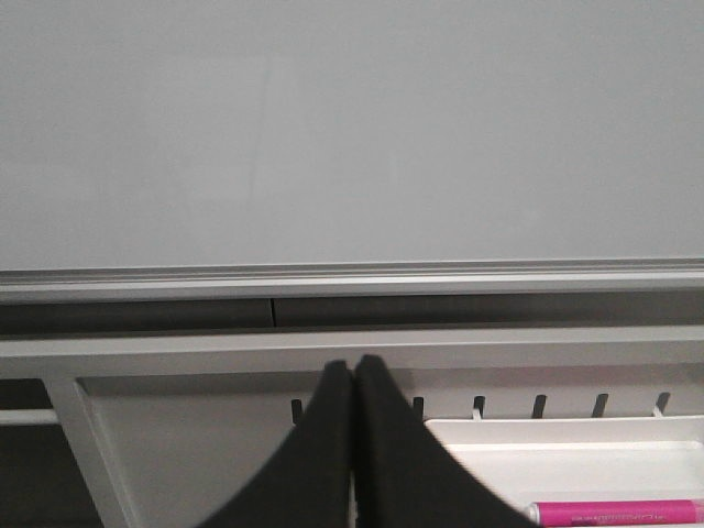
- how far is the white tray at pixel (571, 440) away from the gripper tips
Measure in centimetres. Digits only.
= 31.0
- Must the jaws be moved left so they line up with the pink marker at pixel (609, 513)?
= No.
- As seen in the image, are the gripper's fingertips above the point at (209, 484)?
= Yes.
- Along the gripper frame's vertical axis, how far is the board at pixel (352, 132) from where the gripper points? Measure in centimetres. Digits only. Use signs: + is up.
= 3.4
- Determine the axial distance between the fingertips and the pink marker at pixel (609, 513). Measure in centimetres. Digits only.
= 15.2
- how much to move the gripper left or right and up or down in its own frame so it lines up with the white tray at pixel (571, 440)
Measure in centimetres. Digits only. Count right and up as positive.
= 15.0, -18.1
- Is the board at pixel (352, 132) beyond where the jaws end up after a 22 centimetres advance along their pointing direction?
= No.
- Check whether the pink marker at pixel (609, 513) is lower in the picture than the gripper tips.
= Yes.
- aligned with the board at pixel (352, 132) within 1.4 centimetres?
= No.
